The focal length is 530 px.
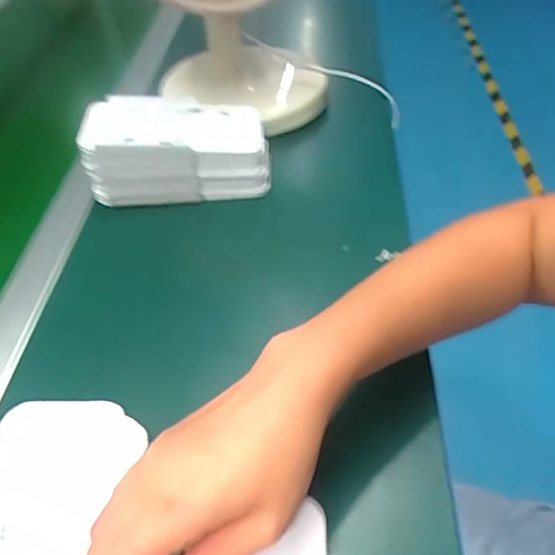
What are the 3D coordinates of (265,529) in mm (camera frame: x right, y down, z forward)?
(-5, 110, 232)

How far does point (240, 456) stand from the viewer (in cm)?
22.6

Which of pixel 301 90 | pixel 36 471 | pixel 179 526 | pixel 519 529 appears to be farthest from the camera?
pixel 301 90

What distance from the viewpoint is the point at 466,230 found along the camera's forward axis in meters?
0.337

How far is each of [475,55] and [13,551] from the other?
244.5cm

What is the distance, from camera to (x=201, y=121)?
52.4 cm

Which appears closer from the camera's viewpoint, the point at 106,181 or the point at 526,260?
the point at 526,260

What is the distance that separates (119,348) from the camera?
1.694 ft

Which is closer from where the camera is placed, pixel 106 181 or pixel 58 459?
pixel 58 459

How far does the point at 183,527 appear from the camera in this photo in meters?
0.213

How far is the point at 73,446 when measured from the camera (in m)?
0.322

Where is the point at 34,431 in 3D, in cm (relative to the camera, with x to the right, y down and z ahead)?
(-15.2, 9.6, 33.1)

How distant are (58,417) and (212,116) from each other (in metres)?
0.318

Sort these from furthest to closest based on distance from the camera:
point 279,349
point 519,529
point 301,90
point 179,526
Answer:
point 301,90 > point 519,529 > point 279,349 > point 179,526

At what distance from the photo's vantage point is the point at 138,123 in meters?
0.521

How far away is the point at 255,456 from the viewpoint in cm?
22.9

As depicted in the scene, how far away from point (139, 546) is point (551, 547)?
0.363 meters

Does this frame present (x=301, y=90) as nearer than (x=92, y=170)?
No

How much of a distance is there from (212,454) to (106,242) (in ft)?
1.041

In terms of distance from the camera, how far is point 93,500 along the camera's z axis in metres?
0.293

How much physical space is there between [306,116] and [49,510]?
37.9 cm

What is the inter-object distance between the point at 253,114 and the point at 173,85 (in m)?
0.182

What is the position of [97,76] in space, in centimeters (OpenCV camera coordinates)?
(-30.4, -33.8, 89.5)
